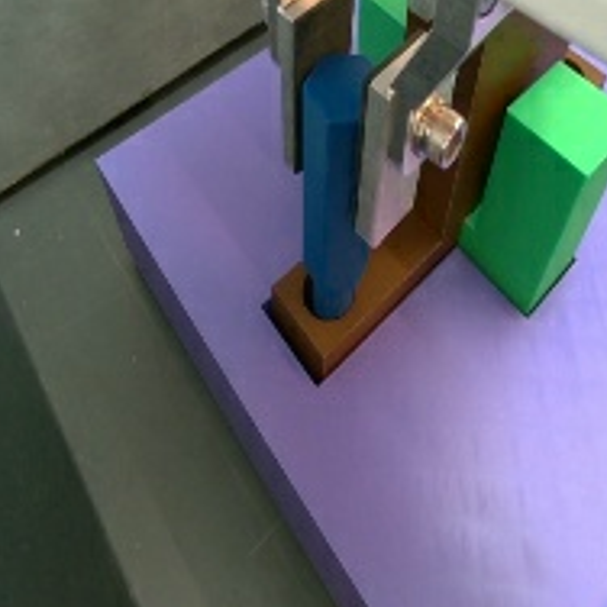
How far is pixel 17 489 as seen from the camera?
0.181 meters

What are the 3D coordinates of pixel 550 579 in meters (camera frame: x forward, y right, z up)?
(0.149, 0.073, -0.061)

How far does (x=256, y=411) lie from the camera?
6.94 inches

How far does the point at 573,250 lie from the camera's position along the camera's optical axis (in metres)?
0.189

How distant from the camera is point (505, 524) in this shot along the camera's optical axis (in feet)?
0.514

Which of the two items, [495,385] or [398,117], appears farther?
[495,385]

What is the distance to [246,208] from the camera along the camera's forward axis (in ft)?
0.707

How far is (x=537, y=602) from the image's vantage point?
0.482 feet

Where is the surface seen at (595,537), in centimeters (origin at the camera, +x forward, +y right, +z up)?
(15.4, 9.0, -5.4)

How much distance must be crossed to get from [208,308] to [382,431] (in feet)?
0.243

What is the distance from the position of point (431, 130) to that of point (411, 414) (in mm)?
85

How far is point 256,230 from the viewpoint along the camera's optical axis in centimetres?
21.0

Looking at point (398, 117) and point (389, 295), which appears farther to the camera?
point (389, 295)

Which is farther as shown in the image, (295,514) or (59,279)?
(59,279)

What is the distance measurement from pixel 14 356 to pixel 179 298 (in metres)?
0.095

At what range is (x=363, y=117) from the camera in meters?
0.123

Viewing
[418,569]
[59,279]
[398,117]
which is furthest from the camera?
[59,279]

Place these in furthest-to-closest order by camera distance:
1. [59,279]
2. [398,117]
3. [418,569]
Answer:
1. [59,279]
2. [418,569]
3. [398,117]

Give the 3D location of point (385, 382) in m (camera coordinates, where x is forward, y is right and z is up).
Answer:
(0.179, 0.029, -0.021)

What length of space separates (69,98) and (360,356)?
0.744ft

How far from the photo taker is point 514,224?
17.4 cm

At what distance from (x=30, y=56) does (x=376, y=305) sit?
9.45 inches

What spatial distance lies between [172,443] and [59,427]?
0.053m
